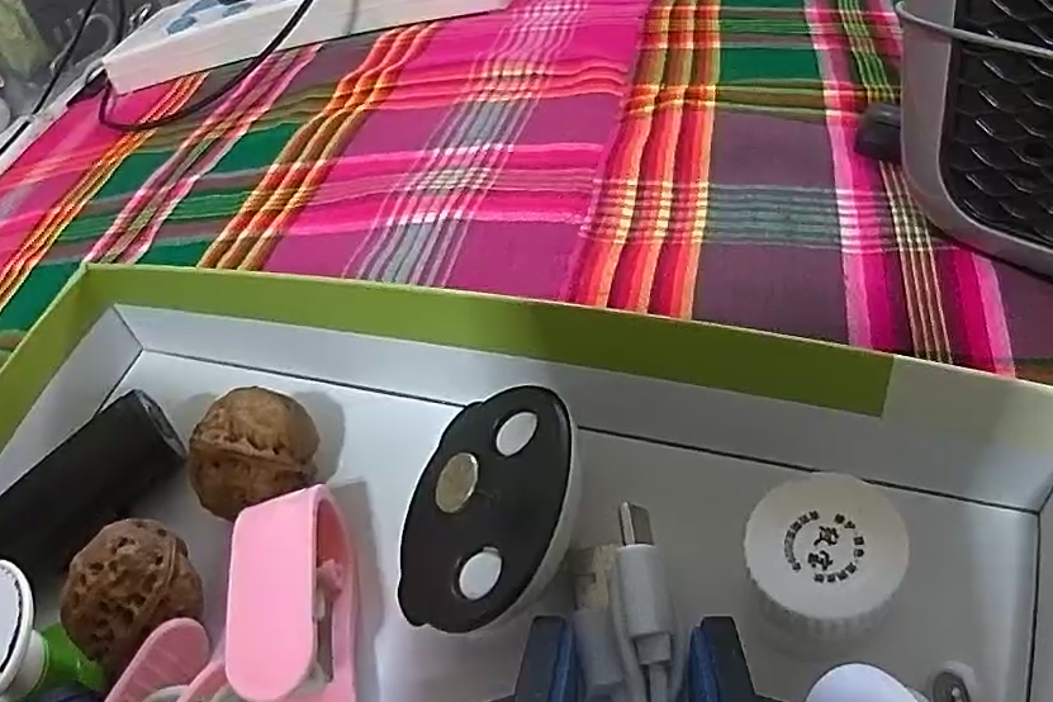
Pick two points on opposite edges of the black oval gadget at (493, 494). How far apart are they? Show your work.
True span ≈ 4.6 cm
Edge pixels: (440, 629), (537, 387)
Span in the image = √((537 - 440)² + (629 - 387)²) = 261 px
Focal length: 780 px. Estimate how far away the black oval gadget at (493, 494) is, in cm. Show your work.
Depth = focal length × true span / span in the image = 780 × 4.6 / 261 = 13.7 cm
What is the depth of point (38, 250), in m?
0.258
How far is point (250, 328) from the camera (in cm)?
17.0
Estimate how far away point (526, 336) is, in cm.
14.3
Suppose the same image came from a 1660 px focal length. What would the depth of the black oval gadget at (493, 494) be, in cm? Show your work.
Depth = focal length × true span / span in the image = 1660 × 4.6 / 261 = 29.3 cm
